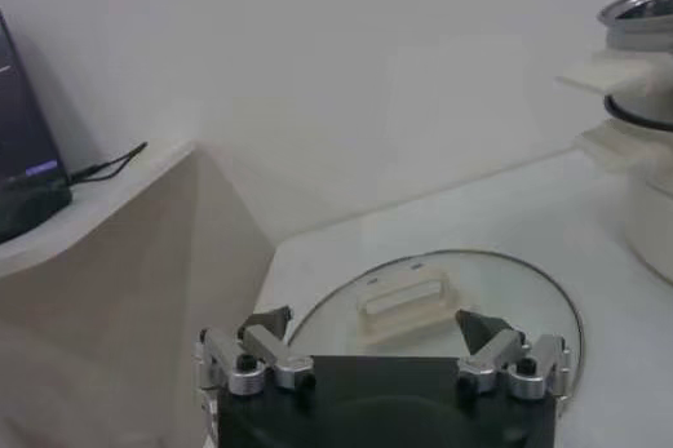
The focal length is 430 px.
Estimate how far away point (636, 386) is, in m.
0.288
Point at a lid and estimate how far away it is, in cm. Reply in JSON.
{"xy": [386, 316], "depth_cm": 37.5}
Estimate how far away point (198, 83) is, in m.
0.608
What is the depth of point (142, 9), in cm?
57.1
